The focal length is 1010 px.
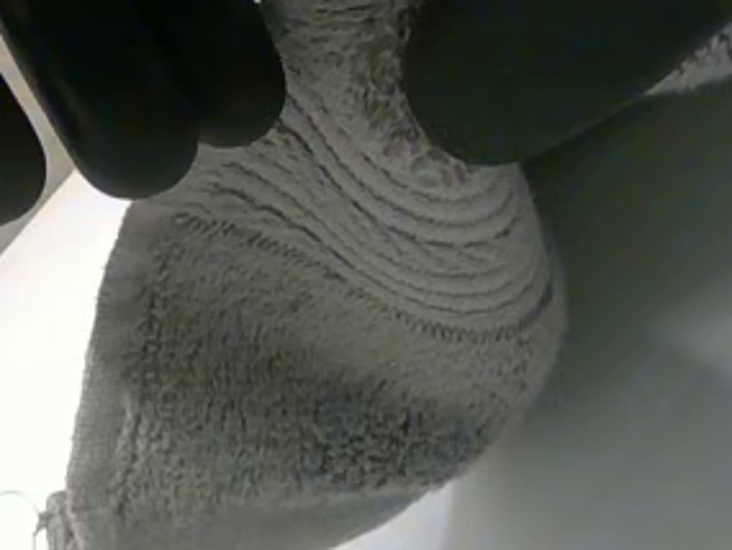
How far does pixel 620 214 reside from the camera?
269mm

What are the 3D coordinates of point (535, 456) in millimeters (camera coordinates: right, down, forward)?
(38, 41, 240)

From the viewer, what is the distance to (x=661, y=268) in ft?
0.814

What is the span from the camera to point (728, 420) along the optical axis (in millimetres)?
212

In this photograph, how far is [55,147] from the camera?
27.15 inches

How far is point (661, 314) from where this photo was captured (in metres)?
0.240

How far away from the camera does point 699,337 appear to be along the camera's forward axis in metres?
0.229

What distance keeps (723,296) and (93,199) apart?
45.8 centimetres

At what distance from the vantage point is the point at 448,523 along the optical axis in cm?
24.6

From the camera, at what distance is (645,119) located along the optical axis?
11.24 inches

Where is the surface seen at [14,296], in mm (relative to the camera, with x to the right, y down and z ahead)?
(-218, 14, 607)

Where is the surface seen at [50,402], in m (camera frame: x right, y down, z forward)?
(-0.147, 0.060, 0.461)

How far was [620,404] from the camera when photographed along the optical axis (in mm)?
232
